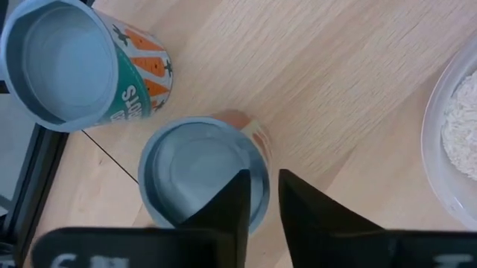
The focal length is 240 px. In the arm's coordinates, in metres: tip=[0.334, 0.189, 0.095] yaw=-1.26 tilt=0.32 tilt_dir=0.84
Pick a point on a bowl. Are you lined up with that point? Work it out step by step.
Bowl: at (455, 187)
Going straight down, the gripper lands at: (263, 178)
Offset right in the image ≈ 0.134 m
Offset up in the image ≈ -0.023 m
Image right, in the arm's axes = (cos(yaw), sin(yaw)) = (cos(-1.26), sin(-1.26)) = (0.306, -0.952)
Image up, in the arm's axes = (-sin(yaw), cos(yaw)) = (0.952, 0.306)
Move = offset right × image right + offset up × image up = 0.134 × (0.306, -0.952) + (-0.023) × (0.952, 0.306) = (0.019, -0.135) m
New position = tip + move = (0.334, 0.189) + (0.019, -0.135) = (0.353, 0.054) m
Length of the move = √(0.019² + (-0.135)²) = 0.136 m
Lined up (within 0.02 m)? 0.136 ≥ 0.02, so no
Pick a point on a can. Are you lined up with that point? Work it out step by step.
Can: at (199, 150)
Going straight down, the gripper lands at: (263, 178)
Offset right in the image ≈ -0.032 m
Offset up in the image ≈ 0.012 m
Image right, in the arm's axes = (cos(yaw), sin(yaw)) = (cos(-1.26), sin(-1.26)) = (0.306, -0.952)
Image up, in the arm's axes = (-sin(yaw), cos(yaw)) = (0.952, 0.306)
Move = offset right × image right + offset up × image up = -0.032 × (0.306, -0.952) + 0.012 × (0.952, 0.306) = (0.002, 0.034) m
New position = tip + move = (0.334, 0.189) + (0.002, 0.034) = (0.336, 0.223) m
Length of the move = √(0.002² + 0.034²) = 0.034 m
Lined up (within 0.02 m)? 0.034 ≥ 0.02, so no
